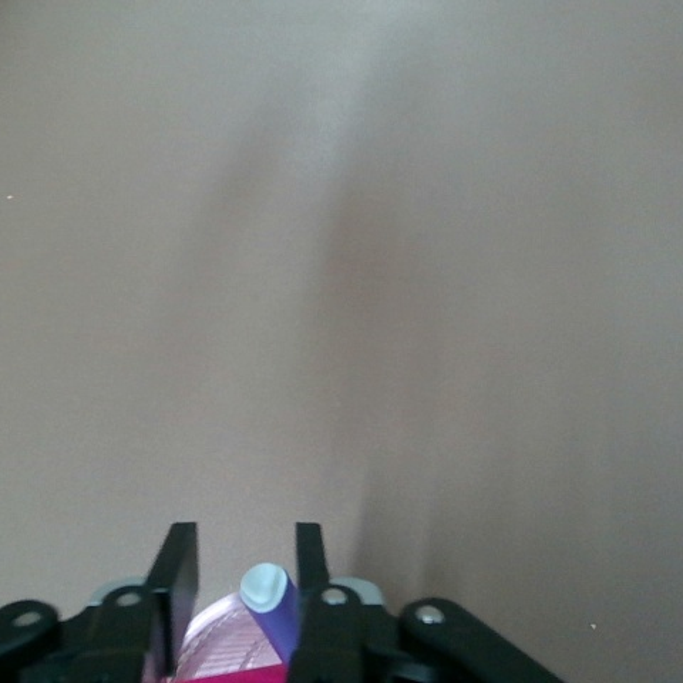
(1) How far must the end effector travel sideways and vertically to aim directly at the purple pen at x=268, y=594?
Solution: Right by 0.7cm, down by 1.5cm
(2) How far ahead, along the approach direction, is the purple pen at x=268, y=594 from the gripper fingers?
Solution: ~0.5cm
